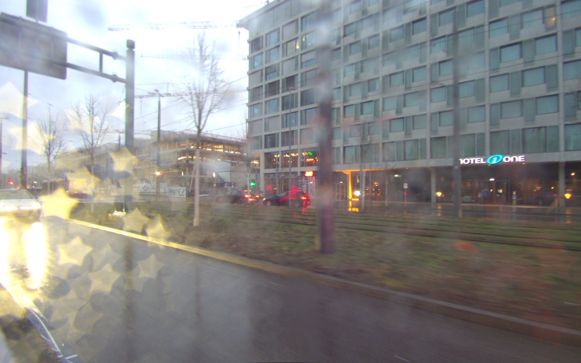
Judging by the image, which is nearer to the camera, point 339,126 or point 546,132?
point 546,132

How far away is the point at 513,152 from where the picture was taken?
30.0 meters

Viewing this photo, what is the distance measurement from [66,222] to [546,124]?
3769 cm

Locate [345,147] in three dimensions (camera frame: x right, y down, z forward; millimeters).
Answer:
(8297, -4516, 42256)

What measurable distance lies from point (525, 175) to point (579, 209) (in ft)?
16.4

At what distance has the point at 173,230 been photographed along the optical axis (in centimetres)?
938

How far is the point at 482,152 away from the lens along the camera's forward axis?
31452mm

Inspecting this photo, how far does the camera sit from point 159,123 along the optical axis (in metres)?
35.3

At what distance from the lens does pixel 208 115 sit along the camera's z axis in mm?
10000

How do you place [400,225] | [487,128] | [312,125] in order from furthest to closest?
1. [312,125]
2. [487,128]
3. [400,225]

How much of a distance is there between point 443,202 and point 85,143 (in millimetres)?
35384

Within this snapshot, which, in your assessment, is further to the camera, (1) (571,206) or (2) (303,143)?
(2) (303,143)

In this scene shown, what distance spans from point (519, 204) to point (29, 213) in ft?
131

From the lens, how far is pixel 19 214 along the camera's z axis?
14.4 metres

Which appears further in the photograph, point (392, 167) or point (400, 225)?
point (392, 167)

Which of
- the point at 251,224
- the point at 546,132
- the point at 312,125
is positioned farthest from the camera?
the point at 312,125

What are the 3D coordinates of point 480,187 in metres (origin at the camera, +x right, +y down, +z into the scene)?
(21.48, 0.71, 33.30)

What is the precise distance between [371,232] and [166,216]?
34.8 feet

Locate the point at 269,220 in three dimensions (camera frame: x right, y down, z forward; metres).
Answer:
(-0.69, 1.63, 12.63)

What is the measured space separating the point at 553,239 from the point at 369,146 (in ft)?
36.7

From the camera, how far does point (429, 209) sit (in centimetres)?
2935

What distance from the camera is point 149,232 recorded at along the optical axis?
9100 millimetres

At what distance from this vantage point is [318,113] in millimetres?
6286
